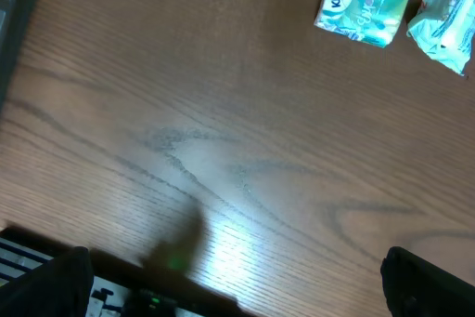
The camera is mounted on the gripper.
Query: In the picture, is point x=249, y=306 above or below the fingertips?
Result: Below
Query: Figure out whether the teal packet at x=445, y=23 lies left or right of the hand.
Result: right
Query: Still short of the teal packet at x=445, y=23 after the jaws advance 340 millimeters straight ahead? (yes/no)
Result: No
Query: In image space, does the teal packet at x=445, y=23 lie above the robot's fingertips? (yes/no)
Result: Yes
